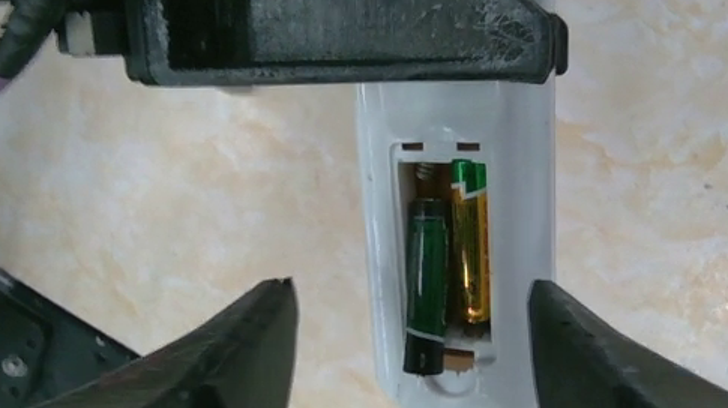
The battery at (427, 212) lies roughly 19mm from the fingertips.
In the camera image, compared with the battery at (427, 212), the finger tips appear lower.
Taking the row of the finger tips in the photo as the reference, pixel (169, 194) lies above it.
